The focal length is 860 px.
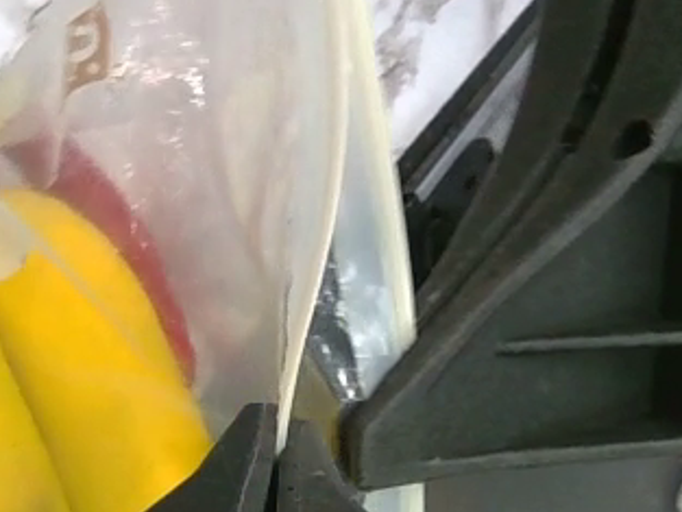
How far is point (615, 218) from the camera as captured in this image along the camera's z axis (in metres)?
0.172

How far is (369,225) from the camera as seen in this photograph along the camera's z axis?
15.7 centimetres

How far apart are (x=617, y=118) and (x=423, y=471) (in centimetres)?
7.7

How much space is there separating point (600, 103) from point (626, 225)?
0.087ft

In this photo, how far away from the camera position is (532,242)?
6.41 inches

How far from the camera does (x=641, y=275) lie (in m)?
0.178

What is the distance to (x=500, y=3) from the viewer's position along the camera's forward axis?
0.686 m

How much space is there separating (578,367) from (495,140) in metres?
0.514

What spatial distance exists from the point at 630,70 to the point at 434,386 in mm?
73

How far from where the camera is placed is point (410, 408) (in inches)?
6.06

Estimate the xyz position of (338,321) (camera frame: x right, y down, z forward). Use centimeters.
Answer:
(-0.1, 1.2, 15.7)

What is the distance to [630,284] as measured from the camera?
177 mm

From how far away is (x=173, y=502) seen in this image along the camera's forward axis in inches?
3.80

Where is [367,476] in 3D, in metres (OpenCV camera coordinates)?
(0.005, 0.040, 0.151)

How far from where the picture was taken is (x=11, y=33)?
393 millimetres

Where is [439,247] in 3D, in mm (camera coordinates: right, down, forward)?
(66, -5, 583)
